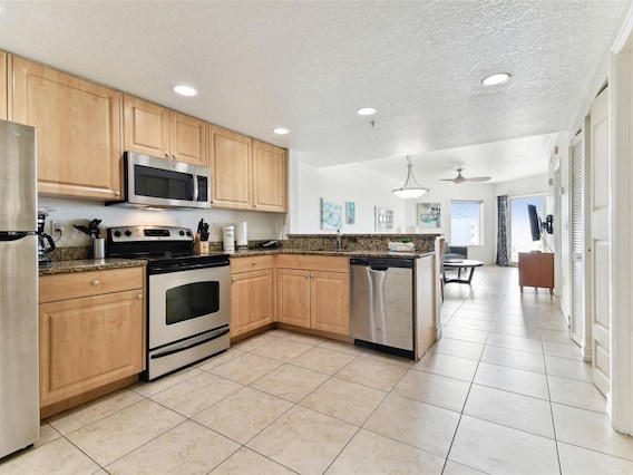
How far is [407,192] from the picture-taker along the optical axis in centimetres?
591

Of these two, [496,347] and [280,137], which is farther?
[280,137]

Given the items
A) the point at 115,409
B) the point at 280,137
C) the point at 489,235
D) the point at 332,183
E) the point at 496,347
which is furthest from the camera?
the point at 489,235

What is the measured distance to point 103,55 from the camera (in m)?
1.98

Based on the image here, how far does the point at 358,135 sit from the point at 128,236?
2.53 m

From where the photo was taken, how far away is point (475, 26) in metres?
1.69

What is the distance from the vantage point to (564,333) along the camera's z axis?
324 centimetres

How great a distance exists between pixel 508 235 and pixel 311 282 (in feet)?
26.1

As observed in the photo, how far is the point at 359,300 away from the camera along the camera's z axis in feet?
9.63

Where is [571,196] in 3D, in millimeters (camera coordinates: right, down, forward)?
(2493, -399, 3059)

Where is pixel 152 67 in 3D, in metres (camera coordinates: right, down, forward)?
(-1.10, -1.14, 2.12)

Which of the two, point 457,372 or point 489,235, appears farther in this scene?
point 489,235

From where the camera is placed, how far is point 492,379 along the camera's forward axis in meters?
2.31

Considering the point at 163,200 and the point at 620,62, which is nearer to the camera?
the point at 620,62

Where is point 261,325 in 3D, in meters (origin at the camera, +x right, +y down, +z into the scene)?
(-0.58, 0.92, 3.33)

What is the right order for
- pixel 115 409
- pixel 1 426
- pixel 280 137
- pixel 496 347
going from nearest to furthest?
pixel 1 426
pixel 115 409
pixel 496 347
pixel 280 137

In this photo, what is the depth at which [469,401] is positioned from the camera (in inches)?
79.1

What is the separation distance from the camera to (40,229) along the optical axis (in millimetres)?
2096

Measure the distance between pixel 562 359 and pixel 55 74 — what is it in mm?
4390

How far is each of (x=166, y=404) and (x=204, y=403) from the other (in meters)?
0.24

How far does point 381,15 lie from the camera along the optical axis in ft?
5.30

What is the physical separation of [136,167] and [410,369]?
2712 millimetres

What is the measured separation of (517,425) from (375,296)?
1.35 metres
